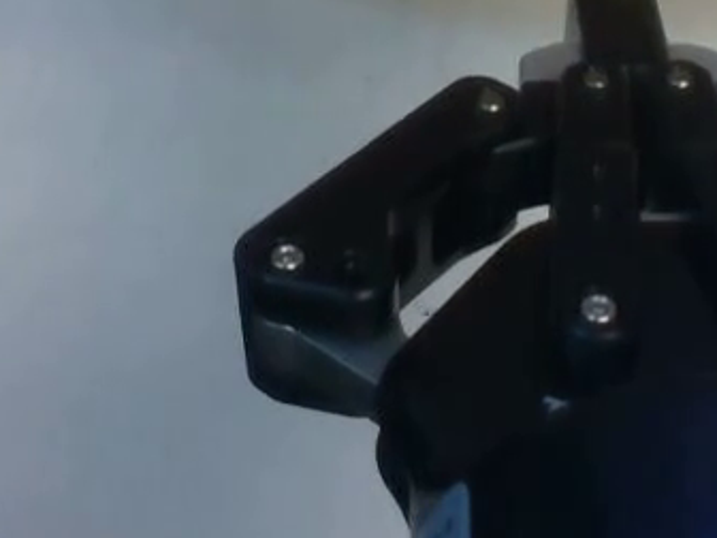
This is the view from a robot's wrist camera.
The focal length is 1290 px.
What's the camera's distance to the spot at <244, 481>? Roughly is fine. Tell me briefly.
Approximately 0.46 m.
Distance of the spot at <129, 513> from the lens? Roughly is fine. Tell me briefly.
Roughly 0.47 m.
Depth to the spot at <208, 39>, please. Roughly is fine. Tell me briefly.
Roughly 0.42 m from the viewpoint.
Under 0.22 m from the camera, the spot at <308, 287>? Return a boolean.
true
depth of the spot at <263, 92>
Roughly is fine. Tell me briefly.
The depth is 0.42 m.
